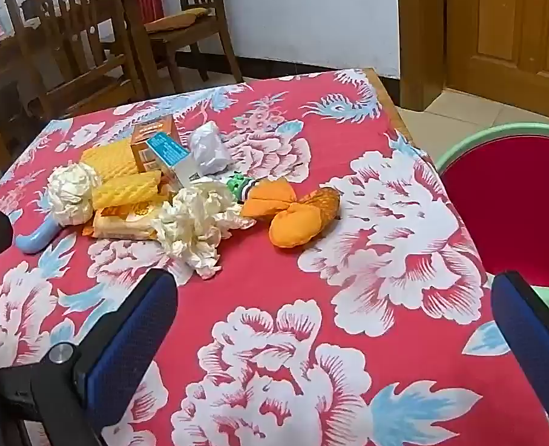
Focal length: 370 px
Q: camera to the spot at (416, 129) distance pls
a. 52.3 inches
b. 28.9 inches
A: a
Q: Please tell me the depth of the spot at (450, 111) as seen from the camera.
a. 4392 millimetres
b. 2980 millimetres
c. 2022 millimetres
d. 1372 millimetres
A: d
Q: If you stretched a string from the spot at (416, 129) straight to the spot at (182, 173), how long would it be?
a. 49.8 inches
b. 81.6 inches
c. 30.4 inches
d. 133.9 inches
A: a
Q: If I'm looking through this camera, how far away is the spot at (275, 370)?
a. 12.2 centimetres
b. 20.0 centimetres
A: b
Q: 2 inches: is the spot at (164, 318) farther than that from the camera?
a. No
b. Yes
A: b
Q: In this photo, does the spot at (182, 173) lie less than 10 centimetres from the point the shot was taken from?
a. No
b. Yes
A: a
